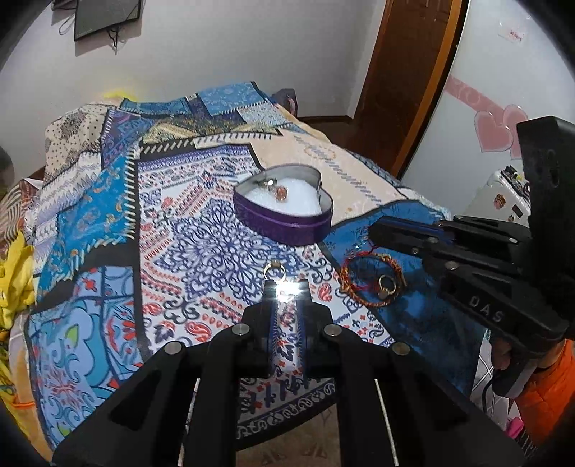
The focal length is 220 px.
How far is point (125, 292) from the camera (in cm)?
12.9
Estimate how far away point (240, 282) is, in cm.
17.6
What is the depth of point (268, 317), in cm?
8.8
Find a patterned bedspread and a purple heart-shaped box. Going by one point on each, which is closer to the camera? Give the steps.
Patterned bedspread: pixel (146, 258), depth ≈ 16.4 cm
Purple heart-shaped box: pixel (296, 231), depth ≈ 19.8 cm
Depths: 16.4 < 19.8
Closer: patterned bedspread
